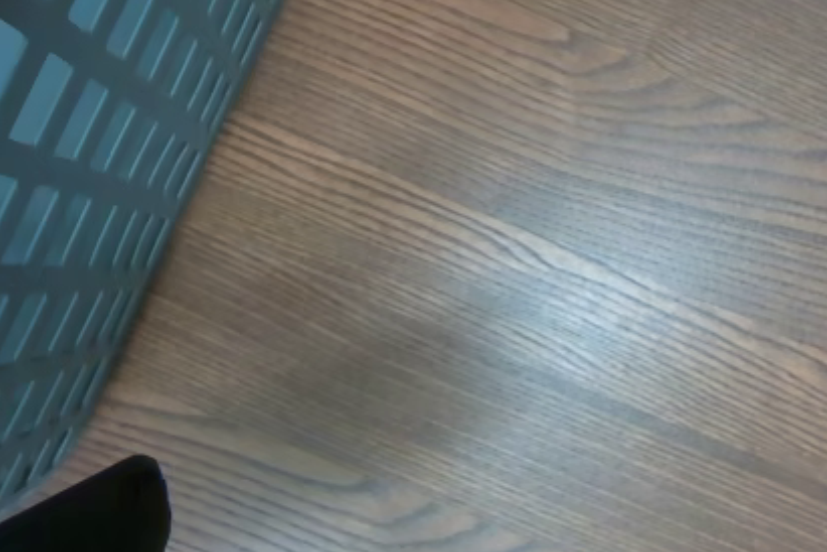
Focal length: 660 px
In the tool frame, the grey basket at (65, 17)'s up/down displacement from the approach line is 5 centimeters up.
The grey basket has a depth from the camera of 18 centimeters.
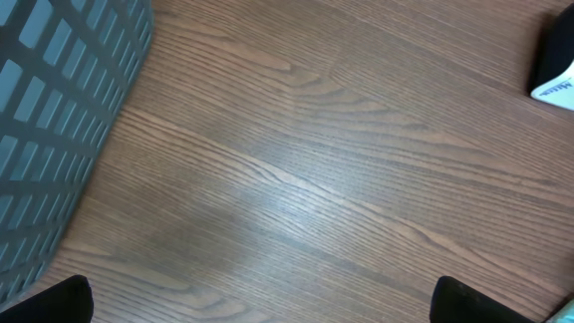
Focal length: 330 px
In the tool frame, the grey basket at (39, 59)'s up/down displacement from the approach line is 5 centimeters up.
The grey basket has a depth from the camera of 18 centimeters.
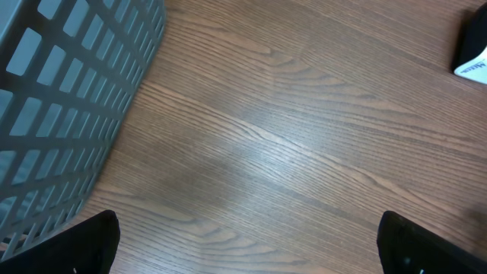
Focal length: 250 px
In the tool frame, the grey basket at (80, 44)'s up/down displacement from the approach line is 5 centimeters up.
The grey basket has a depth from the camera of 18 centimeters.
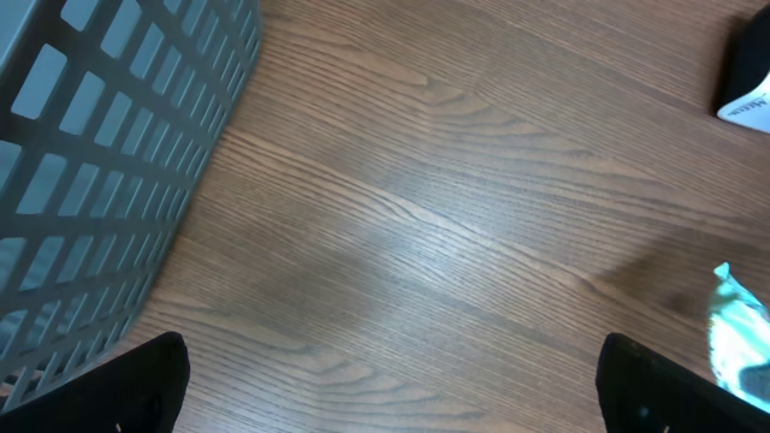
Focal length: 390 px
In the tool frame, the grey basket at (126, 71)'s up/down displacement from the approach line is 5 centimeters up.
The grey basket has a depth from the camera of 18 centimeters.
